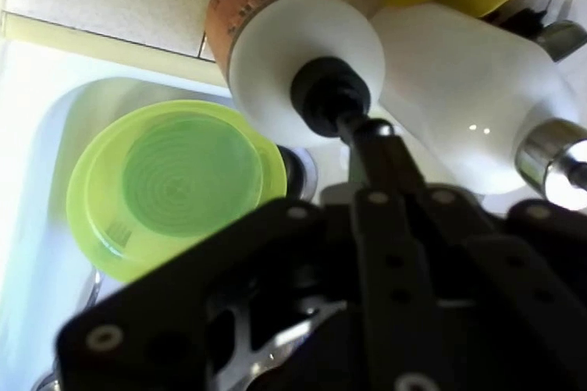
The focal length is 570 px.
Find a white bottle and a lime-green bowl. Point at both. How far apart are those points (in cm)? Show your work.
White bottle: pixel (279, 26), depth ≈ 22.6 cm
Lime-green bowl: pixel (178, 168), depth ≈ 50.3 cm
Gap in the image plane ≈ 11.8 cm
Depth gap = 50.3 - 22.6 = 27.7 cm
Distance = √(gap in the image plane² + depth gap²) = √(11.8² + 27.7²) = 30.1 cm
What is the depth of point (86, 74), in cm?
36.0
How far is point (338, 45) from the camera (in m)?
0.226
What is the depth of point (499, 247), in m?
0.101
